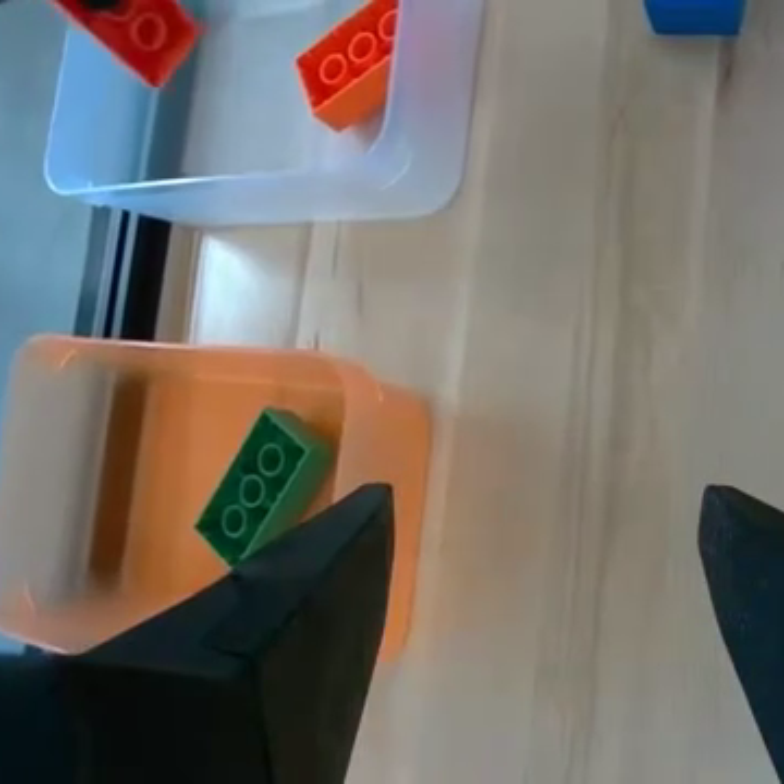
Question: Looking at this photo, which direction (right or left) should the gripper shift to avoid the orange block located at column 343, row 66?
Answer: right

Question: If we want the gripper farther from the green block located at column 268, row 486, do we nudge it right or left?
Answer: right

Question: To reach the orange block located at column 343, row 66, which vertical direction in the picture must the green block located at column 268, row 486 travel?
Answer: up

